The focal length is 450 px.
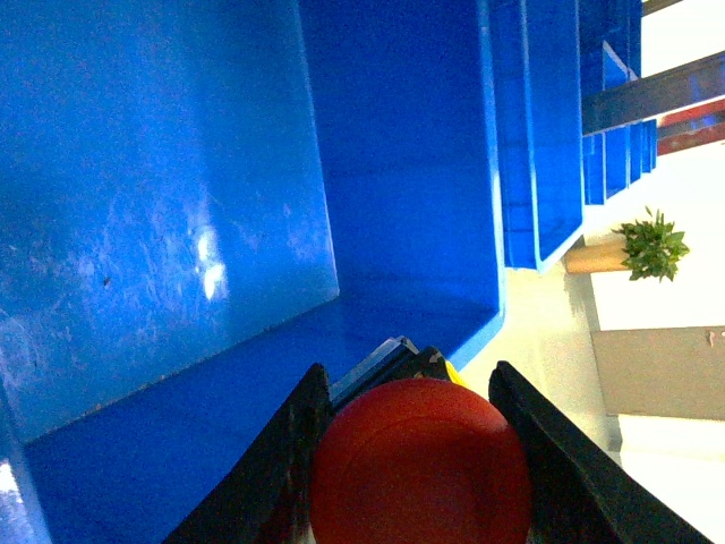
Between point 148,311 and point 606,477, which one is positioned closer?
point 606,477

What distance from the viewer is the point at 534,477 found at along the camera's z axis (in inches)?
2.97

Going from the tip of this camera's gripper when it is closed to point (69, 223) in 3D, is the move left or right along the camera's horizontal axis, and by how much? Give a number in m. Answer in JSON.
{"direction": "left", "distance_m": 0.186}

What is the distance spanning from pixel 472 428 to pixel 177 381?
293 millimetres

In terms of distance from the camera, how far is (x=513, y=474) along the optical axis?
0.249ft

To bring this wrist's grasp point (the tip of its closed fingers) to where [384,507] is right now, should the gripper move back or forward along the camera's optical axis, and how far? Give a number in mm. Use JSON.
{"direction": "back", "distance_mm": 30}

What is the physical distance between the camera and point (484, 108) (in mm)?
330

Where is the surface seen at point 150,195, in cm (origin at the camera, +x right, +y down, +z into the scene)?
(-14.6, -5.8, 31.1)

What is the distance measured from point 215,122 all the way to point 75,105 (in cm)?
9.9

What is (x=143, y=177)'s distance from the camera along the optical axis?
1.005ft

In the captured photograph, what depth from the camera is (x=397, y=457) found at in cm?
7.3

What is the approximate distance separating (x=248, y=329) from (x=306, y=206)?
0.126m

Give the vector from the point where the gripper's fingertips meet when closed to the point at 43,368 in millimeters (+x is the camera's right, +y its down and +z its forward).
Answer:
(-193, 31, 158)

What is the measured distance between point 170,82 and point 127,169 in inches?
2.95

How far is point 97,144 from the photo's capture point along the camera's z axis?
284 mm

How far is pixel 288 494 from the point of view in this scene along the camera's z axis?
0.069 m

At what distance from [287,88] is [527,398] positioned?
0.384 meters

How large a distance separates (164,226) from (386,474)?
0.964ft

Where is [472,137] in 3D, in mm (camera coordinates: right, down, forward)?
(84, -106, 339)

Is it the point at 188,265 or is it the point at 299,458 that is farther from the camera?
the point at 188,265

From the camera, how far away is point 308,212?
1.396 ft

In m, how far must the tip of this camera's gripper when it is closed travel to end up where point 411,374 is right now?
0.006

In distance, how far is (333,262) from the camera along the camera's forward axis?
45.2 centimetres

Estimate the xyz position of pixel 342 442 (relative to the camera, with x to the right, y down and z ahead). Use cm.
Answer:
(-0.3, 2.7, 7.4)
